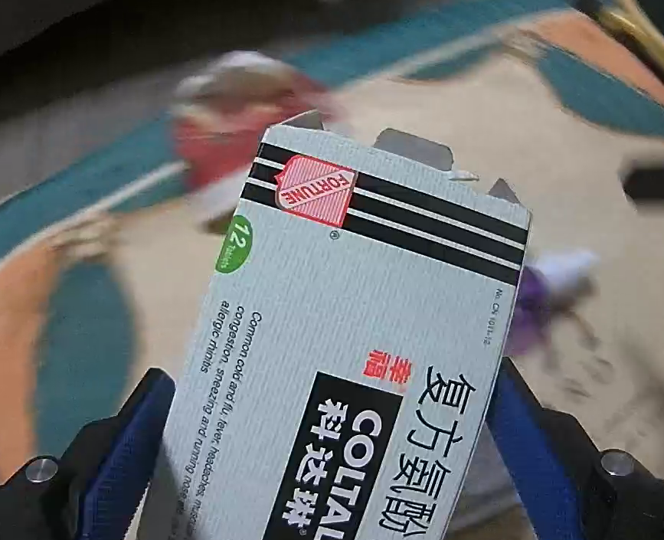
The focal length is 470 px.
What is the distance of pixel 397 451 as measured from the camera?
0.096 meters

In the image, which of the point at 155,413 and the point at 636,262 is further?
the point at 636,262

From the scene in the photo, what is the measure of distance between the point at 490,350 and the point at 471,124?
20.8 cm

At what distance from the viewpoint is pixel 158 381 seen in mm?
102

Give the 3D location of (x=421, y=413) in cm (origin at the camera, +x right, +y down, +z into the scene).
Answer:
(1.9, 3.1, 9.9)

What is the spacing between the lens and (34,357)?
0.734 ft

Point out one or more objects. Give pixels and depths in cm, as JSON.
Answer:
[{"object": "medicine box", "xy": [354, 394], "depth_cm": 9.9}]

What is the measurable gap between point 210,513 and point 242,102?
8.31 inches

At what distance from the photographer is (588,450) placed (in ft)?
0.248

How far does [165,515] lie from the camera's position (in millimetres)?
89

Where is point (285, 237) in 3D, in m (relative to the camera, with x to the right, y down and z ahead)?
(-0.010, -0.007, 0.104)

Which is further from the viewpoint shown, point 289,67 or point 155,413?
point 289,67

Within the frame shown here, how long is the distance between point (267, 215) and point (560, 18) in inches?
13.26

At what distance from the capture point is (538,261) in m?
0.236

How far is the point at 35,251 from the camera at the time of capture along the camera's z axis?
0.807ft

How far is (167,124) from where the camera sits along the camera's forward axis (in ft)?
0.908

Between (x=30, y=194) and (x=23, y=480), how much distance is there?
0.854 ft

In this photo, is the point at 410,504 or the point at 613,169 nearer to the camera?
the point at 410,504
